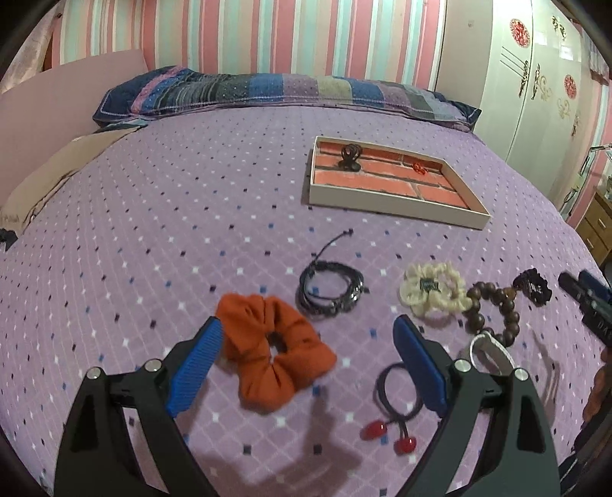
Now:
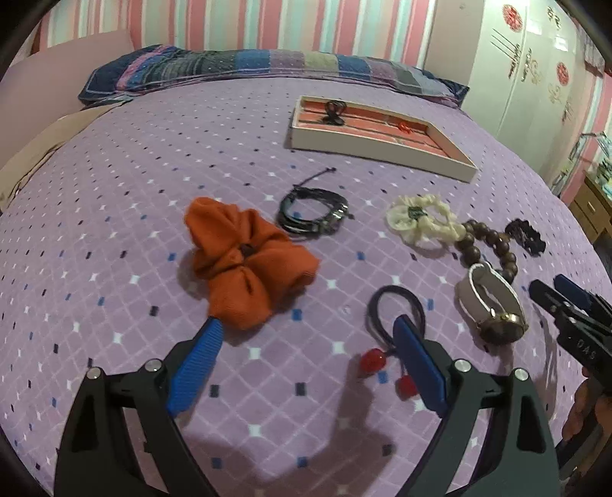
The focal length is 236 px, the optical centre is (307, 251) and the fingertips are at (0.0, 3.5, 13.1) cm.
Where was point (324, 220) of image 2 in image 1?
[341, 301]
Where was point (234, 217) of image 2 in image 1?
[260, 311]
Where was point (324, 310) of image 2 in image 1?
[338, 387]
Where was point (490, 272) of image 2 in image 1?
[490, 341]
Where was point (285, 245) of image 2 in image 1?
[308, 344]
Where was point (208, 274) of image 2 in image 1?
[239, 361]
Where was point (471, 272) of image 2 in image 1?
[472, 344]
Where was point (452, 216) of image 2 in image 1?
[461, 283]
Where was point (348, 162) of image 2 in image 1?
[365, 220]
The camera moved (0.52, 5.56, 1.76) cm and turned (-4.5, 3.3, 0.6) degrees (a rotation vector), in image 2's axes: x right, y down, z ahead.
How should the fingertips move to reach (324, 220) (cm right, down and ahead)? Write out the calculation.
In image 1: (341, 301)
Lens distortion: small
With the camera's turn undone = (341, 301) rotated by (4.5, -3.3, -0.6) degrees = (327, 281)
Disparity in y = 281 - 220 = 61 px
Pixels from centre = 281 - 251 = 30 px
Depth = (focal length · move down - pixels from centre · move ahead) / disparity = (236 · 5.56 - 30 · 1.76) / 61 = (1312.16 - 52.8) / 61 = 1259.36 / 61 = 20.6 cm
Right of the camera = (x - centre x) · depth / focal length = (324 - 307) · 20.6 / 236 = 1.5 cm
Down from the camera = (y - centre y) · depth / focal length = (220 - 251) · 20.6 / 236 = -2.7 cm
From the fingertips = (right, down, depth) - fingertips = (1.5, -2.7, 20.6) - (0.0, 3.5, 13.1) = (1.5, -6.2, 7.5) cm
Between the fingers? no
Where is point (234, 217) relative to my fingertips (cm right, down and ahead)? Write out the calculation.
In image 1: (260, 311)
Lens distortion: small
With the camera's turn undone = (260, 311) rotated by (4.5, -3.3, -0.6) degrees = (247, 293)
Disparity in y = 293 - 217 = 76 px
Pixels from centre = 293 - 251 = 42 px
Depth = (focal length · move down - pixels from centre · move ahead) / disparity = (236 · 5.56 - 42 · 1.76) / 76 = (1312.16 - 73.92) / 76 = 1238.24 / 76 = 16.3 cm
Right of the camera ≈ -5.2 cm
Down from the camera ≈ -2.4 cm
From the fingertips = (right, down, depth) - fingertips = (-5.2, -2.4, 16.3) - (0.0, 3.5, 13.1) = (-5.2, -5.9, 3.2) cm
Between the fingers? no
